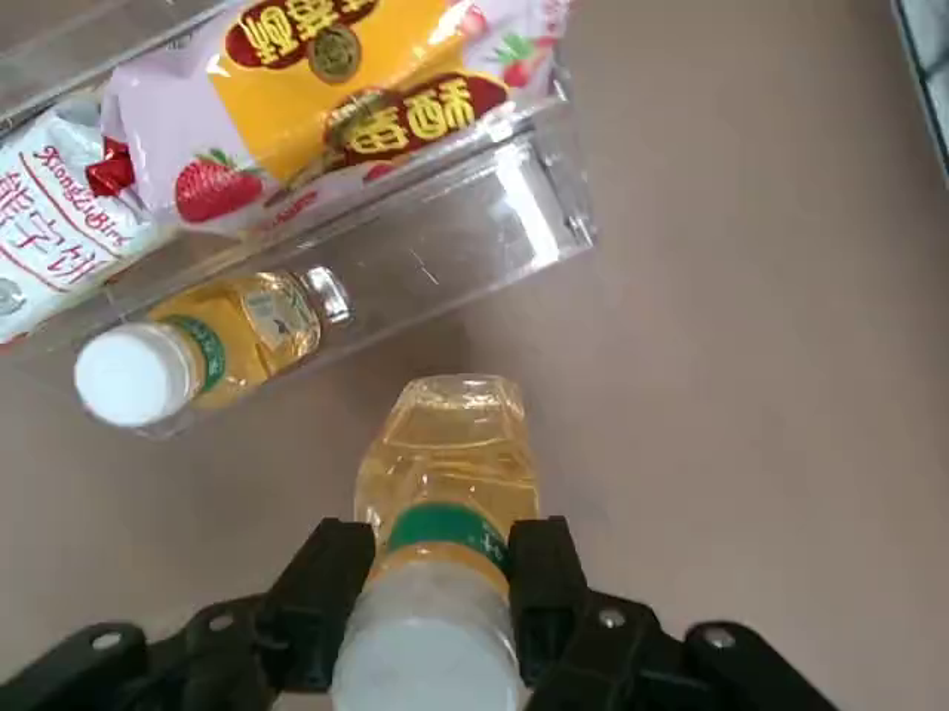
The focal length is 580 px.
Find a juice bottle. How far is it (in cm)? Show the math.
Position in the image: (223, 336)
Opposite edges: (184, 292), (237, 397)
Apparent span = √((237 − 184)² + (397 − 292)²) = 118 px
True span ≈ 5.7 cm
Distance from the camera = focal length × true span / apparent span = 580 × 5.7 / 118 = 28.0 cm
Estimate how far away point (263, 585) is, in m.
0.424
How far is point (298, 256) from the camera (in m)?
0.376
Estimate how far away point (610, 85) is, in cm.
35.6
